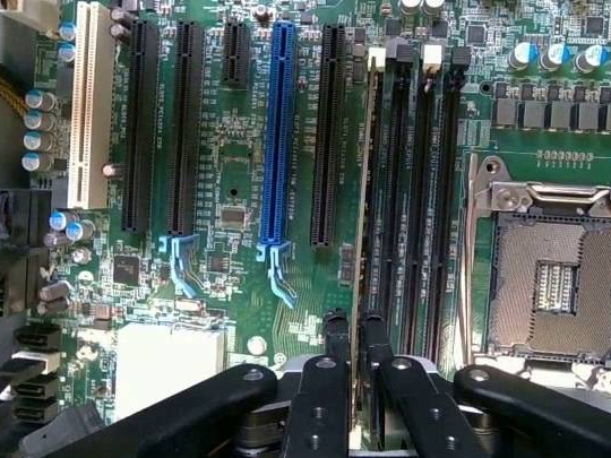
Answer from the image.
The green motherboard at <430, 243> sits 18.2 centimeters from the camera.
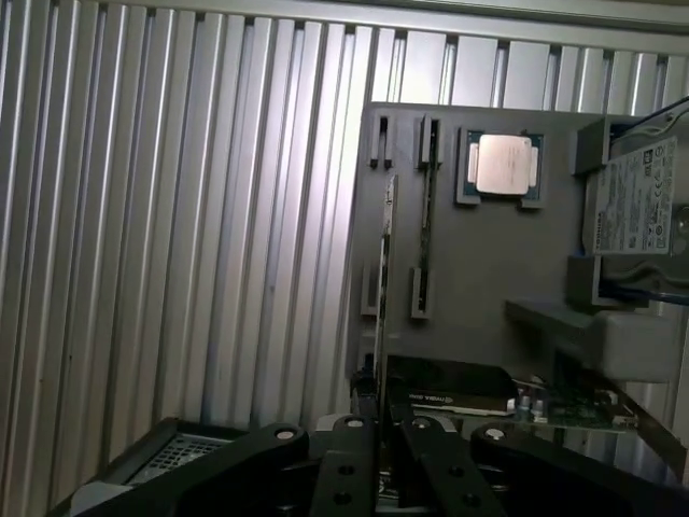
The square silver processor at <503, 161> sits 29.9 centimeters from the camera.
